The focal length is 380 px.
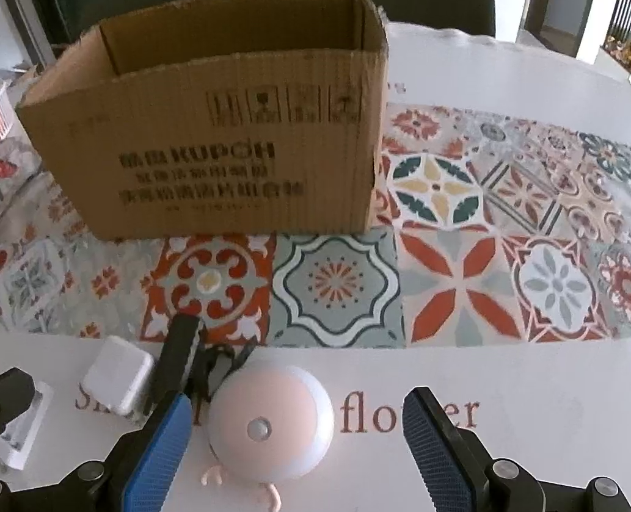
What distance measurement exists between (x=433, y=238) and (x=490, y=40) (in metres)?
0.520

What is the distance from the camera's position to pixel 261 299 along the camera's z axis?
0.257 metres

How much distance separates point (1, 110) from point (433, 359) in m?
0.687

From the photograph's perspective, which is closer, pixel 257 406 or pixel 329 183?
pixel 257 406

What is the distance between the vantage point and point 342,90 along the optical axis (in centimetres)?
17.9

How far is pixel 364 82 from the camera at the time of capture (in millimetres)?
174

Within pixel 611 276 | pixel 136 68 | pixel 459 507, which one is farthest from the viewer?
pixel 136 68

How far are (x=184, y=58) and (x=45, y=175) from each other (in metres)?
0.231

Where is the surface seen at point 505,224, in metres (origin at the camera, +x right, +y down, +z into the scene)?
(0.163, -0.030, 0.294)

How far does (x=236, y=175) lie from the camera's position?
0.231 metres

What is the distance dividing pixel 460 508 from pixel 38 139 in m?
0.284

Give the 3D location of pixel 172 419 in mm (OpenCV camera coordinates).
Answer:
(-41, 46, 94)

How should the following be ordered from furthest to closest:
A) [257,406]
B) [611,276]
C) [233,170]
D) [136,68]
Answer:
1. [136,68]
2. [611,276]
3. [233,170]
4. [257,406]

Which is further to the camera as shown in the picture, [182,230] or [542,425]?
[182,230]

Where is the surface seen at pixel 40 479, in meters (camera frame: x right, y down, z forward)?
(-0.193, 0.151, 0.176)

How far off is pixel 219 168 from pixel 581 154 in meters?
0.412

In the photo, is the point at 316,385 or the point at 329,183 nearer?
the point at 316,385

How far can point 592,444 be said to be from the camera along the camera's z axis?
0.185 metres

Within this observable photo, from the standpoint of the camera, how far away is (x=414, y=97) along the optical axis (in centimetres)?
40.8

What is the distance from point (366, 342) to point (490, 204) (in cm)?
17.5

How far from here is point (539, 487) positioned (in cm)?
6.0

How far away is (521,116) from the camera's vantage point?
39.8 centimetres

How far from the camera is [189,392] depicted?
20.2 centimetres
